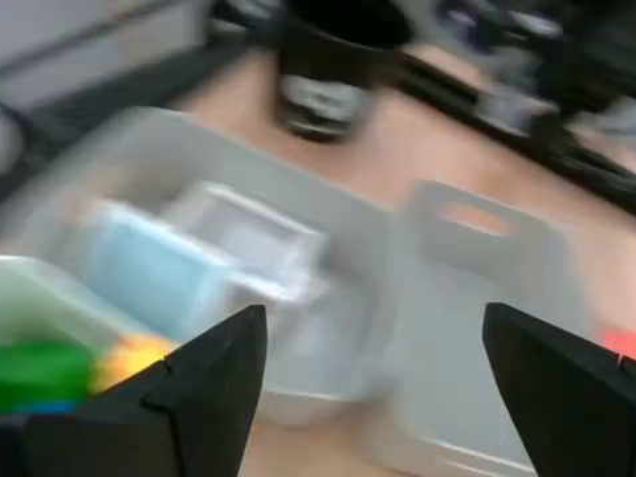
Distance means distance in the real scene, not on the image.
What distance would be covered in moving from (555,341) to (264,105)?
415 mm

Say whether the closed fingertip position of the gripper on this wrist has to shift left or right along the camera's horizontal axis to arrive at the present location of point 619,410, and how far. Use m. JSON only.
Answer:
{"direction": "right", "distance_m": 0.030}

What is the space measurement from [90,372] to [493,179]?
0.439 m

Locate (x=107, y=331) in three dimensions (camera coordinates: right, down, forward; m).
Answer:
(-0.097, 0.043, 0.200)

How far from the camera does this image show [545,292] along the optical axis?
0.340 meters

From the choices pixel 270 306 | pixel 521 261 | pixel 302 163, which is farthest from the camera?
pixel 302 163

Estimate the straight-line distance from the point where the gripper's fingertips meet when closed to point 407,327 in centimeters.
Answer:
23.0

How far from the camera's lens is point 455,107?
0.535 metres

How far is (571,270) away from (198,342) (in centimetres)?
32.4

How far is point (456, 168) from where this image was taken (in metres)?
0.476

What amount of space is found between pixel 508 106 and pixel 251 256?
1.440 feet

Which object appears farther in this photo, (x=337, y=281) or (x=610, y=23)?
(x=610, y=23)

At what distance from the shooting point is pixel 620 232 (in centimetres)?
48.9

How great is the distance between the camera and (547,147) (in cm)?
53.4

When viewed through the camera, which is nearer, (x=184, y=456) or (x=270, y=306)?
(x=184, y=456)

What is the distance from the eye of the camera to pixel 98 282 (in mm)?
248

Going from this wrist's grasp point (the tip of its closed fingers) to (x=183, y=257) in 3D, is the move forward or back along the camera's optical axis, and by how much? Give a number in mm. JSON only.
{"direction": "forward", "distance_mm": 143}

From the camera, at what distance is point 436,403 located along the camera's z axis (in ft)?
0.976

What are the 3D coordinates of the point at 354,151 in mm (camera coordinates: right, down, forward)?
(38, -90, 445)

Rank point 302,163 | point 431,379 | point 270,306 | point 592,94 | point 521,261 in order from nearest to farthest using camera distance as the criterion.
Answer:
point 270,306, point 431,379, point 521,261, point 302,163, point 592,94

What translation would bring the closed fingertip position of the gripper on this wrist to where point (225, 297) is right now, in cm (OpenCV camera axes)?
(-7.1, 1.6, 15.7)

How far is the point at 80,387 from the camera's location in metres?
0.189

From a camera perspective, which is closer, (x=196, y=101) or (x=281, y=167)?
(x=281, y=167)

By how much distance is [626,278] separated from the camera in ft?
1.444

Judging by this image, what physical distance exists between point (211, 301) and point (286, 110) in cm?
24.4

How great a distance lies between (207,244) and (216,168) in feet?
0.222

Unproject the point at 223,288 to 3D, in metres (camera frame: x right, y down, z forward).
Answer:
(-0.056, 0.030, 0.258)
